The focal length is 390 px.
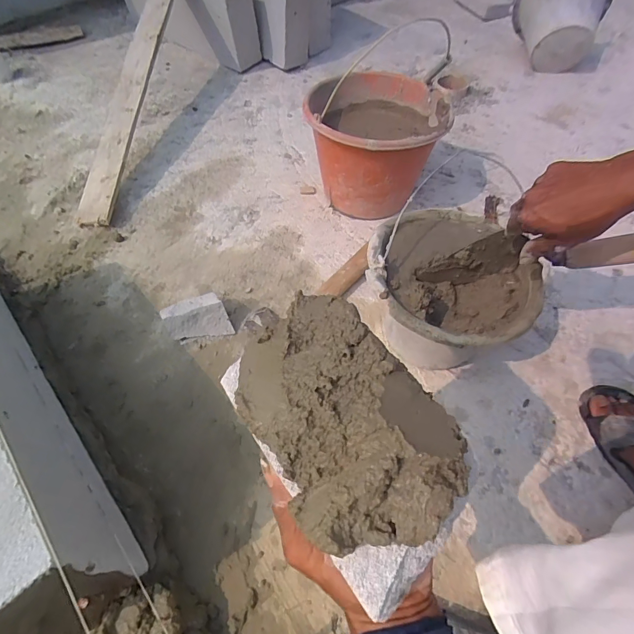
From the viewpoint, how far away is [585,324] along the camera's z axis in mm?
693

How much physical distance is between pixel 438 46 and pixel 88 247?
1.243 m

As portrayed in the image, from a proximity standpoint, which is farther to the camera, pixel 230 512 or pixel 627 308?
pixel 627 308

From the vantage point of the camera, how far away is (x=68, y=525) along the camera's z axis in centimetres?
34.4

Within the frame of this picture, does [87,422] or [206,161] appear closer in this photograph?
[87,422]

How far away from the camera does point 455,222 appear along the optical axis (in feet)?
2.084

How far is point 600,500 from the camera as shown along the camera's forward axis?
535 mm

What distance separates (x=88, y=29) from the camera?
164.6cm

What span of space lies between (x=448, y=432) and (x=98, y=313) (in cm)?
71.4

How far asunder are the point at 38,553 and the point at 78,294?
22.46 inches

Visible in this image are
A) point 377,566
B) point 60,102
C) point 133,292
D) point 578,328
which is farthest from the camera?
point 60,102

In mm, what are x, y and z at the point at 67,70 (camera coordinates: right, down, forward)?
(-865, -854, 1353)

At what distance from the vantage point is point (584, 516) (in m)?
0.517

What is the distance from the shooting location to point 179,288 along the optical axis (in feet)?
2.498

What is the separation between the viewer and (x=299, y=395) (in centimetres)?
22.3

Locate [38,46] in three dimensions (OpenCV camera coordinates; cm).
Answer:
(-105.1, -101.9, 147.4)

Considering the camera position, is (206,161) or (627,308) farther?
(206,161)

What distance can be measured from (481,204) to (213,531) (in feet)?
2.728

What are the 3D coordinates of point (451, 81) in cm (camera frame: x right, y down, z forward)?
(39.2, -68.8, 114.3)

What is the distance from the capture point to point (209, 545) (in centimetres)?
50.9

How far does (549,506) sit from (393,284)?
36.7 cm

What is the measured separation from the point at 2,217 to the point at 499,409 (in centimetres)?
114.3

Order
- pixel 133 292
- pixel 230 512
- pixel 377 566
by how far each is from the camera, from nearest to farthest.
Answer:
pixel 377 566 < pixel 230 512 < pixel 133 292
